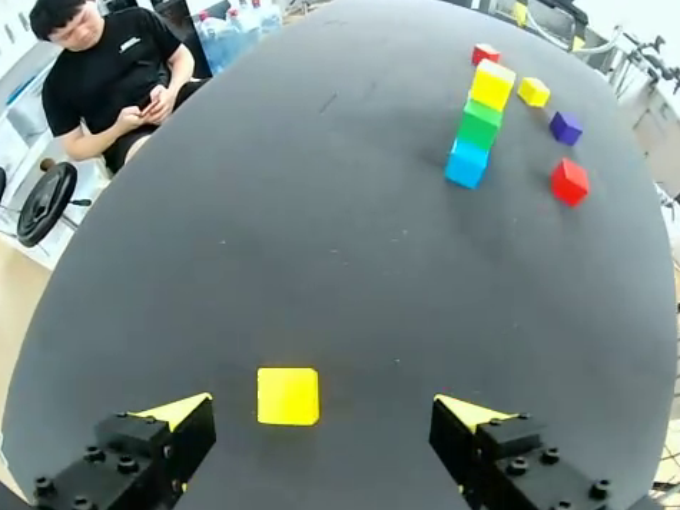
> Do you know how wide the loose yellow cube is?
Approximately 1.3 inches.
